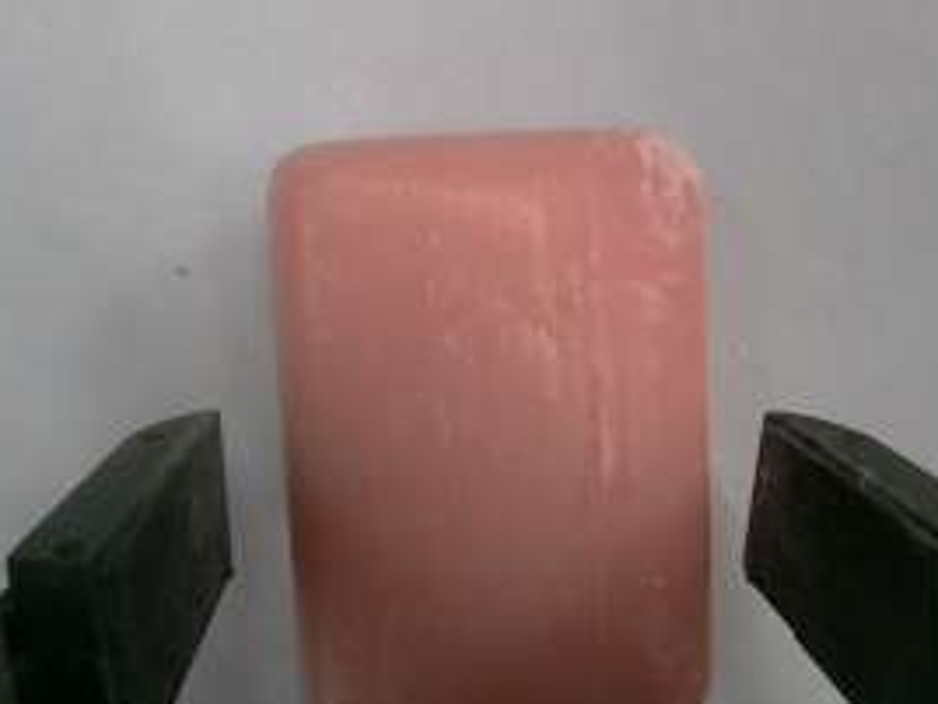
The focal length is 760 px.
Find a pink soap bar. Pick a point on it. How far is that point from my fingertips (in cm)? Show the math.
Where the fingertips would meet: at (489, 464), depth ≈ 11.2 cm
Pink soap bar: at (495, 436), depth ≈ 8.9 cm
Forward = object depth - fingertip depth = 8.9 - 11.2 = -2.3 cm
Right of the fingertips ≈ -0.1 cm
Down from the fingertips ≈ -0.5 cm
Total distance = sqrt(forward^2 + right^2 + down^2) = sqrt((-2.3)^2 + (-0.1)^2 + (-0.5)^2) = 2.4 cm
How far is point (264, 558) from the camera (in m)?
0.12
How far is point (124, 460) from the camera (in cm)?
7.9
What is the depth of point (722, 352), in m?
0.12
